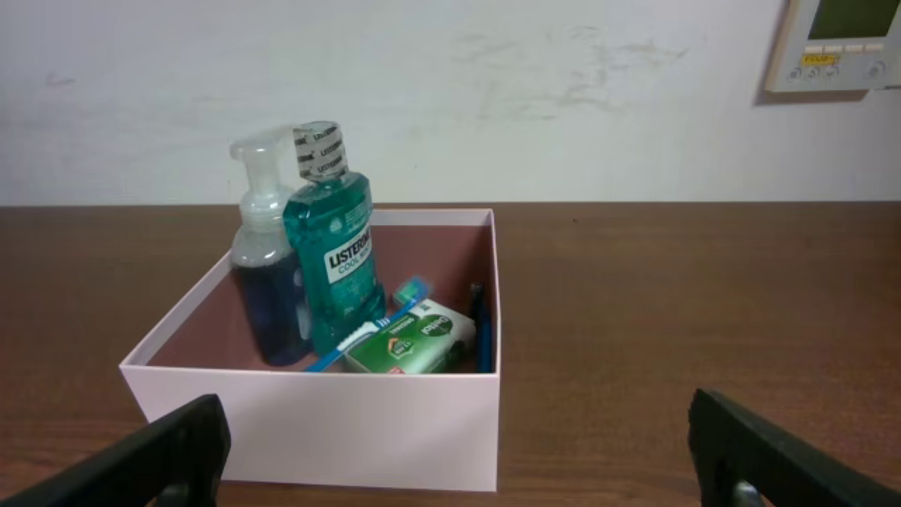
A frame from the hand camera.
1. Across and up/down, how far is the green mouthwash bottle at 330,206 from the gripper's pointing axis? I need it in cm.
Left: 7.8 cm, down: 2.6 cm
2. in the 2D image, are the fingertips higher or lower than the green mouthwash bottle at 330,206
Lower
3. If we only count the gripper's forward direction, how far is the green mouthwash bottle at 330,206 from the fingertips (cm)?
21.5 cm
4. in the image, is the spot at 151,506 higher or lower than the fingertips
Lower
